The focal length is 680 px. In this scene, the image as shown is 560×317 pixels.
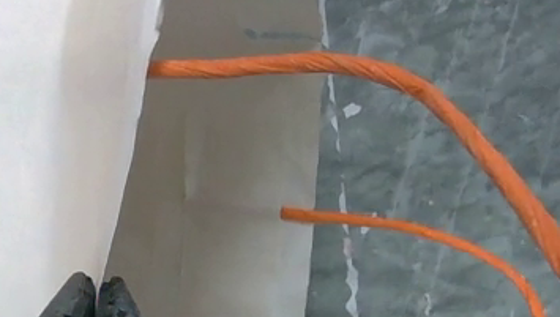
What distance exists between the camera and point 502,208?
14.50 inches

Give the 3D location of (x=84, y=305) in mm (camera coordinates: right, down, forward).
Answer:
(-35, 26, 117)

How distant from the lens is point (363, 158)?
358 millimetres

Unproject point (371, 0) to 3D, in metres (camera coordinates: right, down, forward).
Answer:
(0.044, -0.079, 0.370)

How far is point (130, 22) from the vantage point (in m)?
0.159

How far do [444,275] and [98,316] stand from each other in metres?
0.267

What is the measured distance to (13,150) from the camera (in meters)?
0.170

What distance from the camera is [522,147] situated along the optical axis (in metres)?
0.375

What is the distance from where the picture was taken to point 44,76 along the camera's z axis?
0.558ft

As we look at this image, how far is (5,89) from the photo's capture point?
172 mm

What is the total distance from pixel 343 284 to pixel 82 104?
21.4 cm

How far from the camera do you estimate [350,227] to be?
0.353 meters

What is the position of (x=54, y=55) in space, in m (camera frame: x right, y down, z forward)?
(-0.058, -0.027, 0.170)

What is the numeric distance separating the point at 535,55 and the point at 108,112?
280 mm

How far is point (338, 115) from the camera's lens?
0.359 meters

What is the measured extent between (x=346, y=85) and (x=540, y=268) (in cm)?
13.1

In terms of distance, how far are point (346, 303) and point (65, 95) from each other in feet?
0.714
